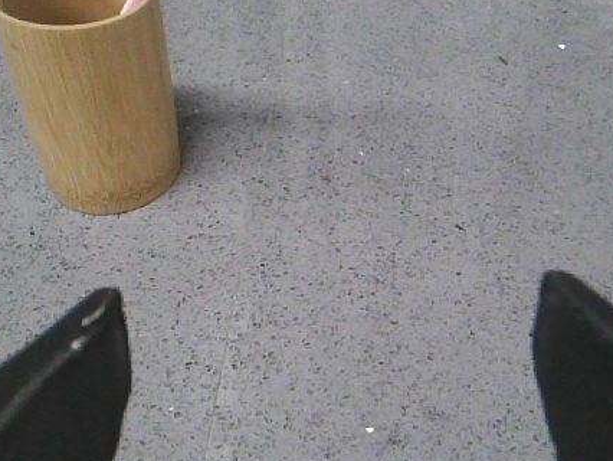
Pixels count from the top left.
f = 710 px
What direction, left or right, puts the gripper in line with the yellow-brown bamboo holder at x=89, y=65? Left.
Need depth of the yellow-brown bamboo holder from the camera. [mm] 331 millimetres.
